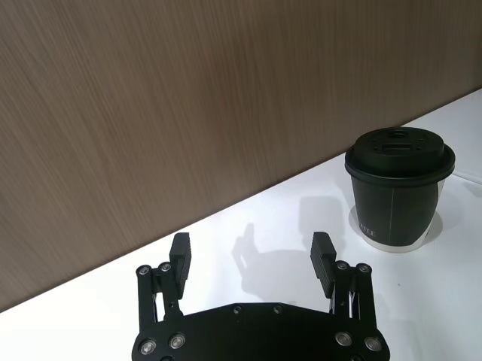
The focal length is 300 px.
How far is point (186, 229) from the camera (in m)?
0.390
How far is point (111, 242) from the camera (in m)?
0.370
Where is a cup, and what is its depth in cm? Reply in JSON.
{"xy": [399, 189], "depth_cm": 24.2}
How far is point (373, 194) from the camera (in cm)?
26.0
